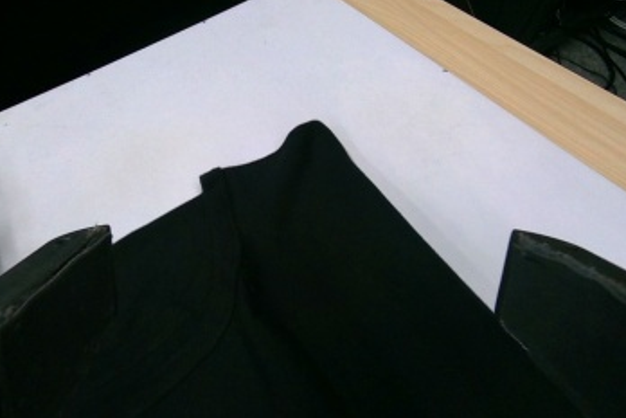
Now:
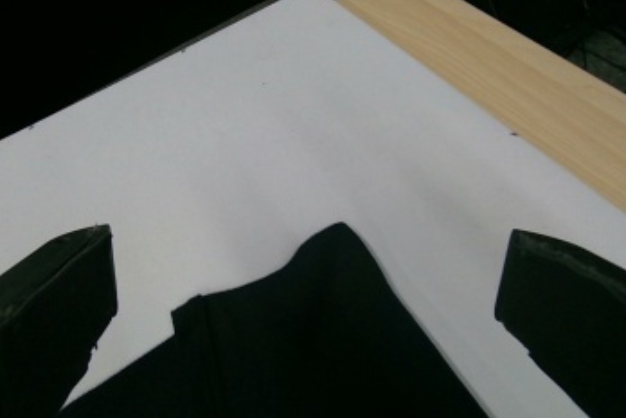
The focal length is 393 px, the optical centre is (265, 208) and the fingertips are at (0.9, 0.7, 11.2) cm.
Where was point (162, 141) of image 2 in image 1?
[190, 80]
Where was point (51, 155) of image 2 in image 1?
[105, 92]
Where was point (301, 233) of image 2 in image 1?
[285, 127]
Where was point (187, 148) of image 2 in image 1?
[209, 84]
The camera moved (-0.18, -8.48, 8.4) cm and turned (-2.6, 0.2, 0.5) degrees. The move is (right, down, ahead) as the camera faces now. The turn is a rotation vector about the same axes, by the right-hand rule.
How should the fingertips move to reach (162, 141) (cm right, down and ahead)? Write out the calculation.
Match in image 1: (190, 80)
Lens distortion: small
With the camera's turn undone = (190, 80) rotated by (2.6, -0.2, -0.5) degrees = (186, 61)
Disparity in y = 61 - 141 = -80 px
Pixels from centre = 61 - 208 = -147 px
Depth = (focal length * move down - pixels from centre * move ahead) / disparity = (393 * (-8.48) - (-147) * 8.4) / (-80) = (-3332.64 - (-1234.8)) / (-80) = -2097.84 / (-80) = 26.2 cm
Right of the camera = (x - centre x) * depth / focal length = (162 - 265) * 26.2 / 393 = -6.9 cm
Down from the camera = (y - centre y) * depth / focal length = (141 - 208) * 26.2 / 393 = -4.5 cm
From the fingertips = (right, down, depth) - fingertips = (-6.9, -4.5, 26.2) - (0.9, 0.7, 11.2) = (-7.8, -5.2, 15.0) cm
Between the fingers? no
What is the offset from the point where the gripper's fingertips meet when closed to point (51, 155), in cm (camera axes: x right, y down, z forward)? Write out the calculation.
Match in image 1: (105, 92)
Lens distortion: small
With the camera's turn undone = (105, 92) rotated by (2.6, -0.2, -0.5) degrees = (100, 74)
Disparity in y = 74 - 155 = -81 px
Pixels from centre = 74 - 208 = -134 px
Depth = (focal length * move down - pixels from centre * move ahead) / disparity = (393 * (-8.48) - (-134) * 8.4) / (-81) = (-3332.64 - (-1125.6)) / (-81) = -2207.04 / (-81) = 27.2 cm
Right of the camera ≈ -15.0 cm
Down from the camera ≈ -3.7 cm
From the fingertips = (right, down, depth) - fingertips = (-15.0, -3.7, 27.2) - (0.9, 0.7, 11.2) = (-15.9, -4.4, 16.0) cm
Between the fingers? no
